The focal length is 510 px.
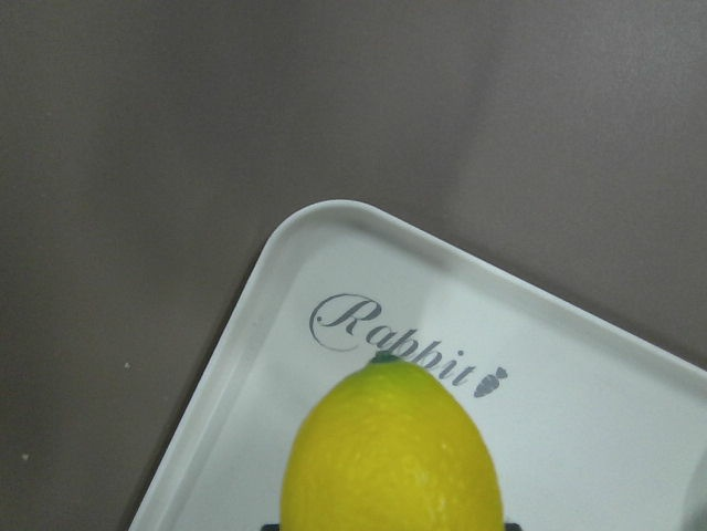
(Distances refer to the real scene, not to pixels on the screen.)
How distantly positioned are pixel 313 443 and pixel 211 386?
90mm

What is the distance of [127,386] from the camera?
0.749 ft

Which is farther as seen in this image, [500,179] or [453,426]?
[500,179]

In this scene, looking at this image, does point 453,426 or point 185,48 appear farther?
point 185,48

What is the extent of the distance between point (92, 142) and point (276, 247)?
0.094 m

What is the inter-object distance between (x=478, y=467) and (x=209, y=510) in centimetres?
13.5

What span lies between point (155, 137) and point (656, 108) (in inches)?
8.44

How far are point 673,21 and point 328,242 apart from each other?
17.2 cm

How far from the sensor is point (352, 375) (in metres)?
0.169

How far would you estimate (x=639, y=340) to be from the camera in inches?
8.41

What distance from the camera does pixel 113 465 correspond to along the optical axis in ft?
0.752

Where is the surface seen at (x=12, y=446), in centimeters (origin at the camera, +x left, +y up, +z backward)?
(15.5, -8.1, -23.1)

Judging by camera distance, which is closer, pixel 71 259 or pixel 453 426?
pixel 453 426

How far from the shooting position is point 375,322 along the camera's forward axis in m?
0.219

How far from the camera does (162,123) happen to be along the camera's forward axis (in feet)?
0.726

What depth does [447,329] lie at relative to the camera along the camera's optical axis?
218 millimetres

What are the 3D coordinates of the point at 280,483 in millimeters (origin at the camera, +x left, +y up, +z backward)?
(32, -95, -225)

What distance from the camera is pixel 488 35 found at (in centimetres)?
21.6

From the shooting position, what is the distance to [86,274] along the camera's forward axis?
227 millimetres

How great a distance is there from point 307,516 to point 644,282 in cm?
17.2

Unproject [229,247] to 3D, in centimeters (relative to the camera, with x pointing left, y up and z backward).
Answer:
(5.4, 0.9, -22.4)
